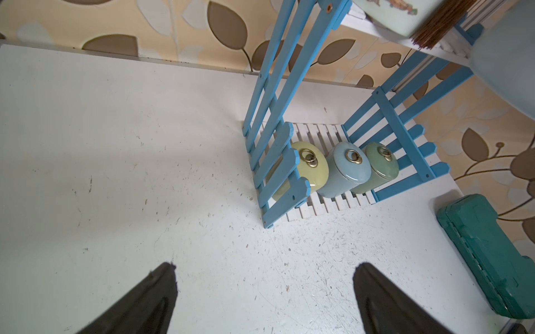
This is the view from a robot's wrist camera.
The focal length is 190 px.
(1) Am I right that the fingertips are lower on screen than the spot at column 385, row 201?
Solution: Yes.
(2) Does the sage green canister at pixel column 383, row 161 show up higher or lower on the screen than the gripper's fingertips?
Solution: Higher.
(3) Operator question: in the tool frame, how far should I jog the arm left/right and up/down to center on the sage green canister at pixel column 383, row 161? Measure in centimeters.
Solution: 22.2 centimeters right, 6.6 centimeters down.
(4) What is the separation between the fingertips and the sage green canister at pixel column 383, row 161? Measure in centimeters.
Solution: 34.6 centimeters.
